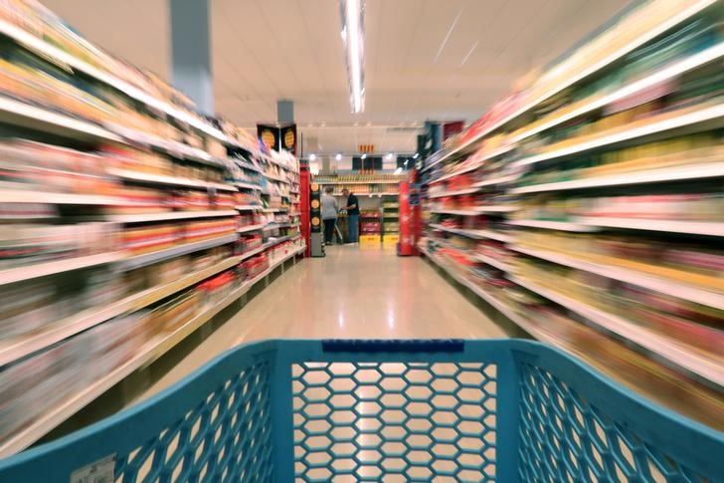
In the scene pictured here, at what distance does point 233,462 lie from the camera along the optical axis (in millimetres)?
757

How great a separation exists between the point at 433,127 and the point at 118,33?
251 inches

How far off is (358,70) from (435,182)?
253cm

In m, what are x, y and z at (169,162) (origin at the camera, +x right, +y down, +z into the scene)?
(-1.50, -0.61, 2.72)

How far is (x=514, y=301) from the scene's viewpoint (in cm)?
302

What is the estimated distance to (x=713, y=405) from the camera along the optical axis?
132cm

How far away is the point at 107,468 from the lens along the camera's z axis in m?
0.48

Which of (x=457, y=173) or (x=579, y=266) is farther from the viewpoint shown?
(x=457, y=173)

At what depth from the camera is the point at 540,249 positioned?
266cm

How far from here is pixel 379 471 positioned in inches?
63.4

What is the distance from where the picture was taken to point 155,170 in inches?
95.7

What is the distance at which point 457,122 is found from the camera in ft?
29.4

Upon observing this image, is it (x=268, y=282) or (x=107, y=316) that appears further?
(x=268, y=282)

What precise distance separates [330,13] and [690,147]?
4735 millimetres

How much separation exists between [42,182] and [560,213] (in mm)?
2906

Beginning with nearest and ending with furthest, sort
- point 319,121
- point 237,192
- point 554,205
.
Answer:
point 554,205, point 237,192, point 319,121

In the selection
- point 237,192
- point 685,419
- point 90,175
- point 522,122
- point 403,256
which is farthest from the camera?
point 403,256

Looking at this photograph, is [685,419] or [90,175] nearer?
[685,419]

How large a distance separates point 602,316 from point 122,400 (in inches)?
107

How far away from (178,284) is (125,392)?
79 centimetres

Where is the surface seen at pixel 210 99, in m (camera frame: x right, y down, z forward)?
(-1.88, -1.77, 4.34)

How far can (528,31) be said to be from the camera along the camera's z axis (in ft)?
18.0

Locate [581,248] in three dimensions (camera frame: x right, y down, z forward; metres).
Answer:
(1.37, 0.04, 2.18)
